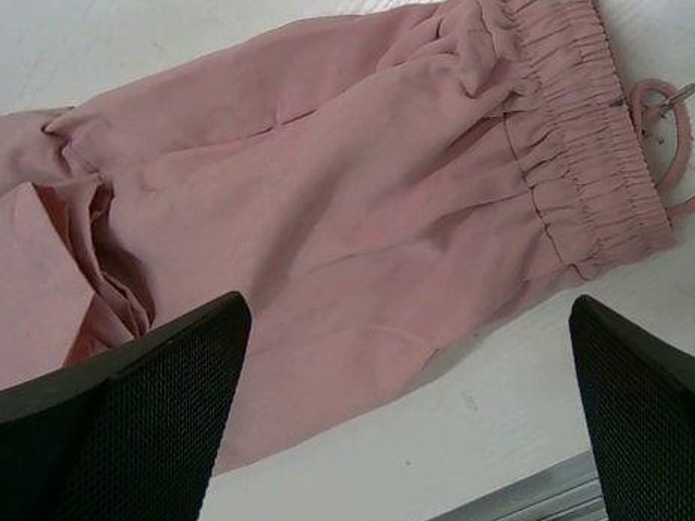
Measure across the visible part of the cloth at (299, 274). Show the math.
Real span ≈ 20.8 cm
Opposite edges: (227, 49), (345, 419)
Span in the image = √((345 - 227)² + (419 - 49)²) = 388 px
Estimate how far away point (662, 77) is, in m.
0.258
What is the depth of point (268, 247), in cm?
29.1
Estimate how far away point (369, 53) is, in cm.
27.9
